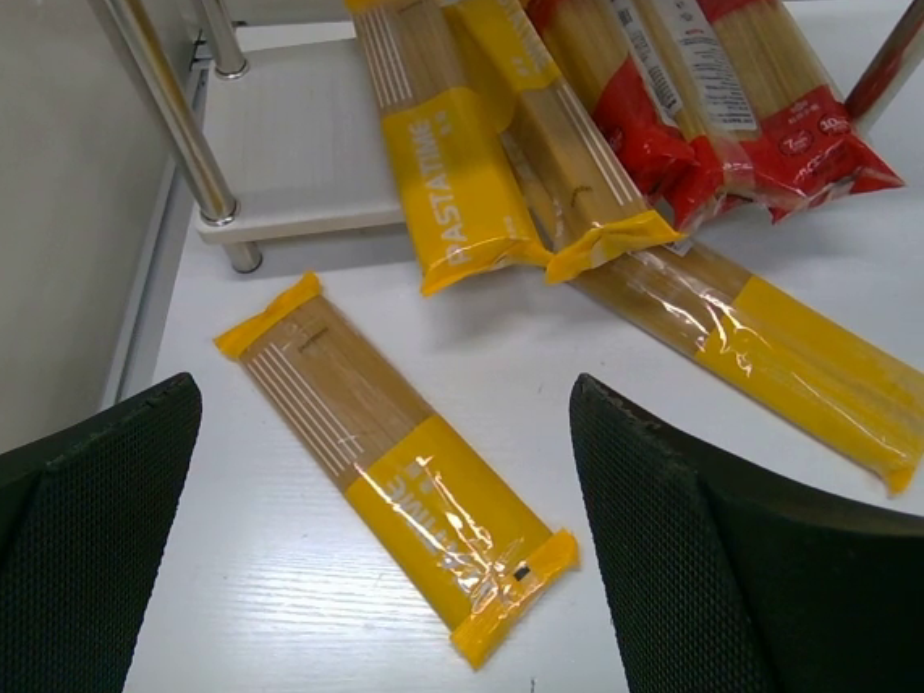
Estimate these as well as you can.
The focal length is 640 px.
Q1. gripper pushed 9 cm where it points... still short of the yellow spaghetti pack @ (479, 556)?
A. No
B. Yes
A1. A

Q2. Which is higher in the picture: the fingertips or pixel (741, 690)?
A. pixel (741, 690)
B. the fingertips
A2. B

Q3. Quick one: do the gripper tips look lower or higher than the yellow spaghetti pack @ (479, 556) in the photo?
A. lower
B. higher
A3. B

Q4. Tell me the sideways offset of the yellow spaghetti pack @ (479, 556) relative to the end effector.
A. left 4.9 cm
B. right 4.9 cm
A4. B

